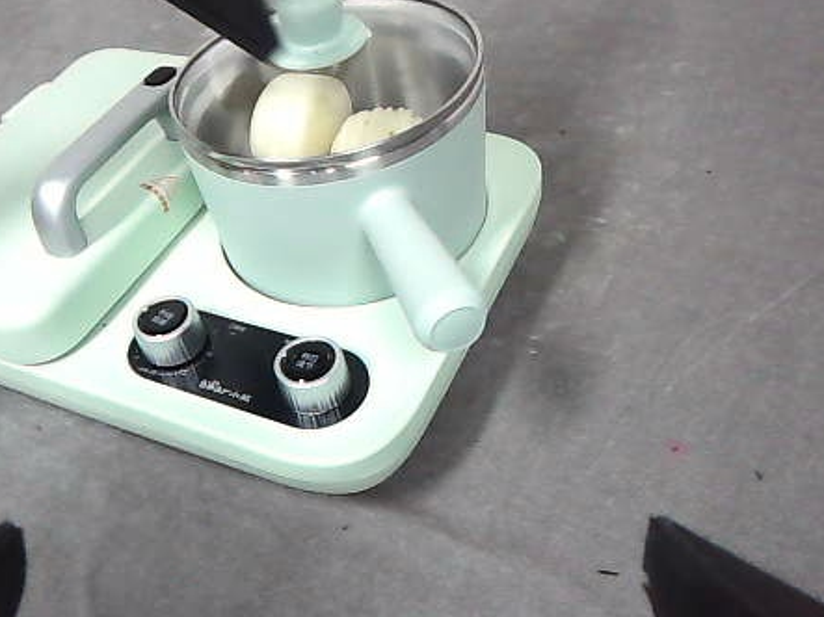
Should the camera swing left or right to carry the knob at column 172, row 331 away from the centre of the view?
right

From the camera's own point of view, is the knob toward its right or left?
left

